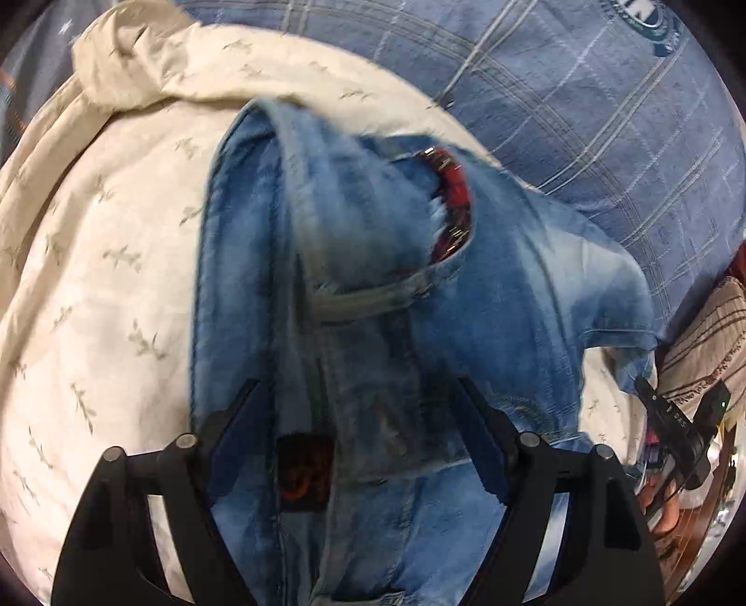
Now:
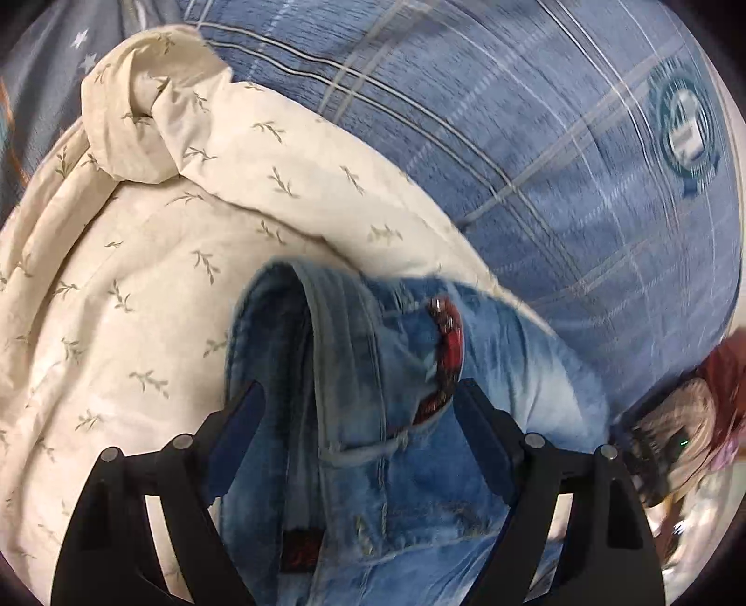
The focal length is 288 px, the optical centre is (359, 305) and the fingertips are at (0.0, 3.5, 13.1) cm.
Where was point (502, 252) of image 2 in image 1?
[493, 125]
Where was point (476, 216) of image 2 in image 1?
[453, 89]
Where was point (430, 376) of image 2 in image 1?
[437, 218]
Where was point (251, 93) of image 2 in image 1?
[220, 29]
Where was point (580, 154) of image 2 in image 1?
[532, 13]
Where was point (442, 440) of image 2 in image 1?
[474, 289]
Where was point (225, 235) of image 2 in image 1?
[204, 123]
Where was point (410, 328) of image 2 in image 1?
[403, 171]
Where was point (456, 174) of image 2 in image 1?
[421, 53]
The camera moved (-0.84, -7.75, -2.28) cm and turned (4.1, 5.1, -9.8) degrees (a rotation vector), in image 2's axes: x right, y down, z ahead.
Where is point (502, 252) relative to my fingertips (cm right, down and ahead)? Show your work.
Match in image 1: (493, 125)
Lens distortion: too large to triangulate
Estimated depth ≈ 25.8 cm
Right of the camera ≈ 14.3 cm
Down from the camera ≈ -5.3 cm
Offset = (right, down, depth) − fingertips = (14.3, -5.3, 25.8) − (0.0, 3.5, 13.1) = (14.3, -8.8, 12.7) cm
Would closing now pinch that exact spot? no
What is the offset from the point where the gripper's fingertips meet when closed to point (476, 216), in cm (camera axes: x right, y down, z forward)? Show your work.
Match in image 1: (453, 89)
Lens distortion: too large to triangulate
Estimated depth ≈ 23.7 cm
Right of the camera ≈ 10.6 cm
Down from the camera ≈ -8.1 cm
Offset = (right, down, depth) − fingertips = (10.6, -8.1, 23.7) − (0.0, 3.5, 13.1) = (10.6, -11.6, 10.6) cm
Would closing now pinch that exact spot? no
